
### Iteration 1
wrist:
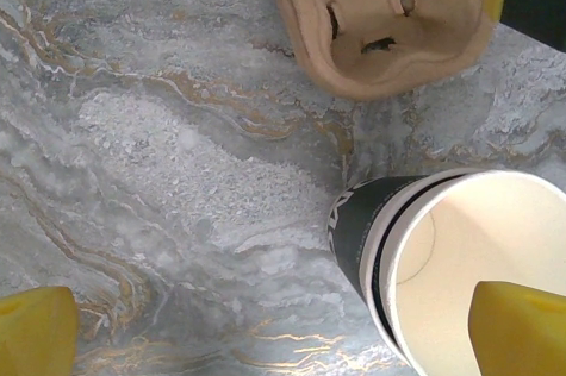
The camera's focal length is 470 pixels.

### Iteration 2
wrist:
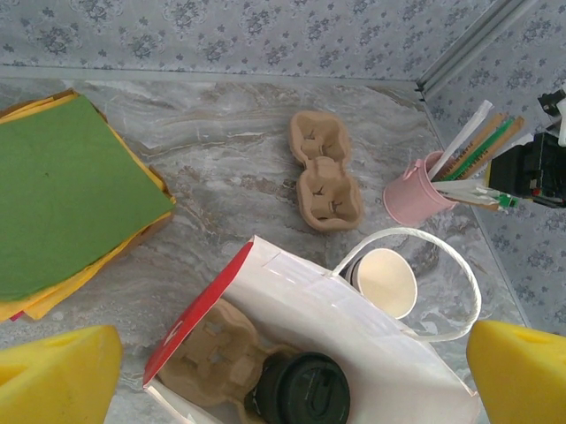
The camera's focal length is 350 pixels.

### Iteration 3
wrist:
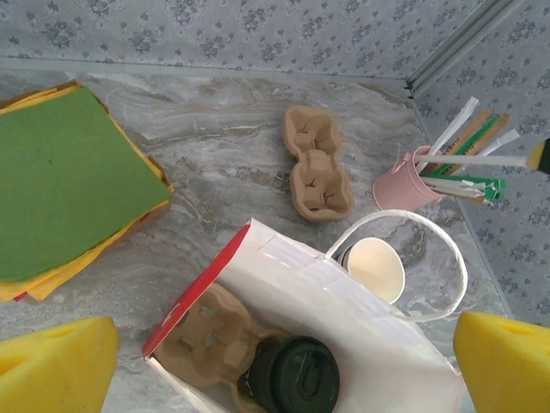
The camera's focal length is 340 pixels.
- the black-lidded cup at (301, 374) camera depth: 345 mm
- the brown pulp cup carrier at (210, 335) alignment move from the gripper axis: 91 mm to the left, then 262 mm down
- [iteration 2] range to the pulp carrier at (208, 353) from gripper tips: 369 mm
